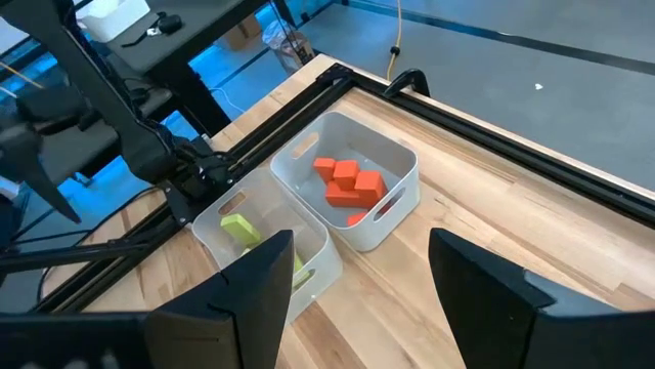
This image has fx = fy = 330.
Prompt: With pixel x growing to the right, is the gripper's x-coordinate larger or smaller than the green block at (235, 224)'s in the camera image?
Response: larger

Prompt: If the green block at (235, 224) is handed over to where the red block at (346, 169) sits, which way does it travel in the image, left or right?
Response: right

